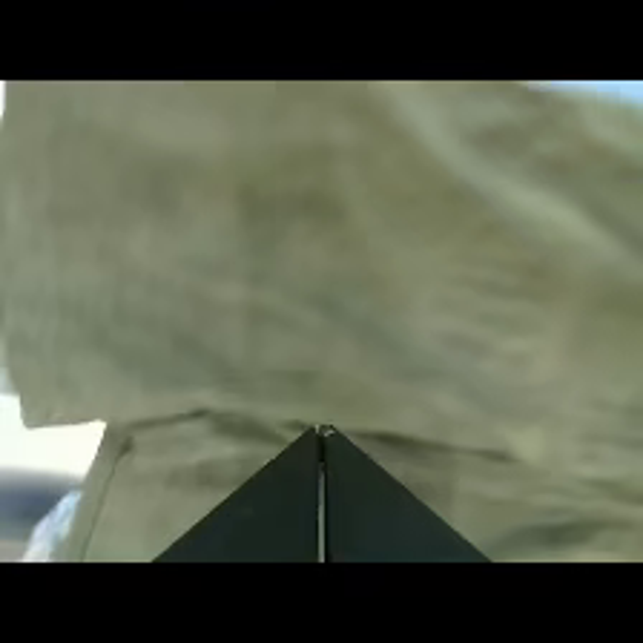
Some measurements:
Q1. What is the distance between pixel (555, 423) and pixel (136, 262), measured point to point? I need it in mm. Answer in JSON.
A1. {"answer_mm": 251}

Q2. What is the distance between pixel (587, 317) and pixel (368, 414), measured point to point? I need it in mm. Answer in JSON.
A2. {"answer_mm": 134}

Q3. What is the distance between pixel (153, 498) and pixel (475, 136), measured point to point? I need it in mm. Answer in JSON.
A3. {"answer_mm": 256}

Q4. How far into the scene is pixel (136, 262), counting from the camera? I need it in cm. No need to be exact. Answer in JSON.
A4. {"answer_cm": 35}

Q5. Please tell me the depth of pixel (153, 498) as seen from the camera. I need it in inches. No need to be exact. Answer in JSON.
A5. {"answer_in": 15}

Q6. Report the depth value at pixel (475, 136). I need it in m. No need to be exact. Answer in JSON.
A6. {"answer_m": 0.35}

